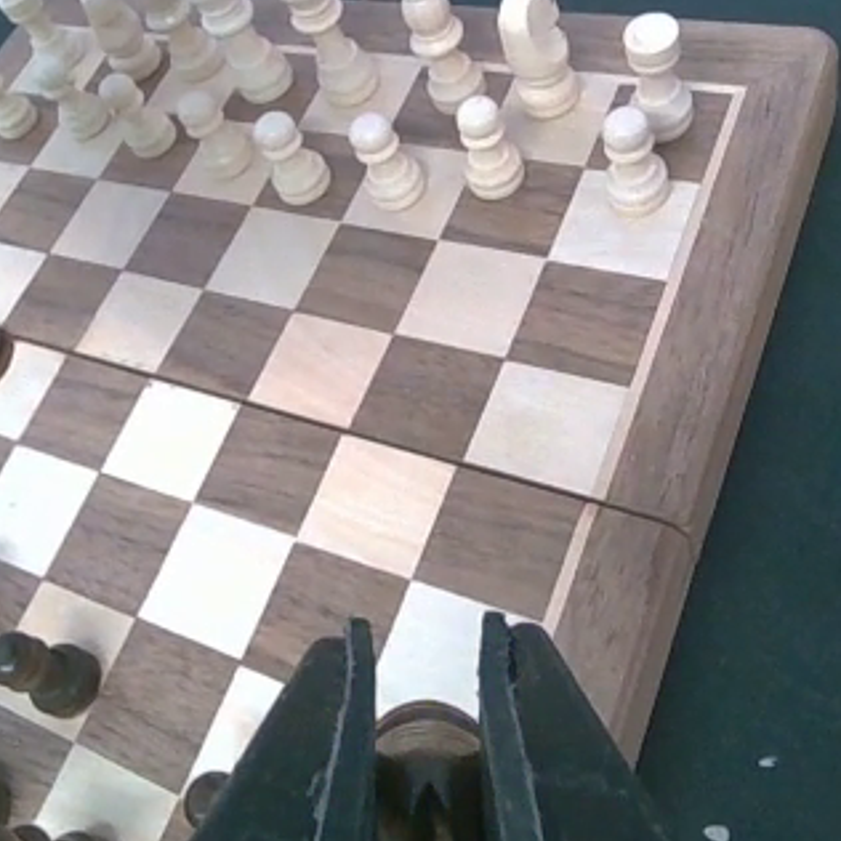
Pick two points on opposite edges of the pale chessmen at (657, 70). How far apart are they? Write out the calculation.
Actual size ≈ 3.3 cm
Edge pixels: (648, 13), (670, 139)
Size in pixels = √((670 - 648)² + (139 - 13)²) = 128 px
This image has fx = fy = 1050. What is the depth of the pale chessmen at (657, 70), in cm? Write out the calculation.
Depth = focal length × actual size / size in pixels = 1050 × 3.3 / 128 = 27.1 cm
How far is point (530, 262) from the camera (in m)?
0.26
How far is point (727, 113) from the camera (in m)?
0.27
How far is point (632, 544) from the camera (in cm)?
21.6
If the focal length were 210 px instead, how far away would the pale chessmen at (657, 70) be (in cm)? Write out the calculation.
Depth = focal length × actual size / size in pixels = 210 × 3.3 / 128 = 5.4 cm
